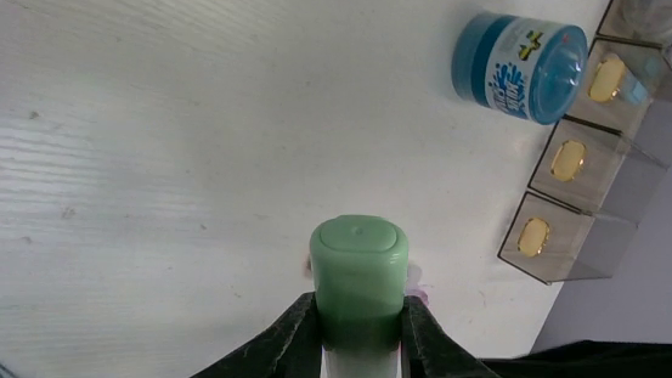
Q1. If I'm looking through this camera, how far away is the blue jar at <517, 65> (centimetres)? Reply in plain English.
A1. From the lens, the blue jar at <517, 65> is about 30.3cm away.

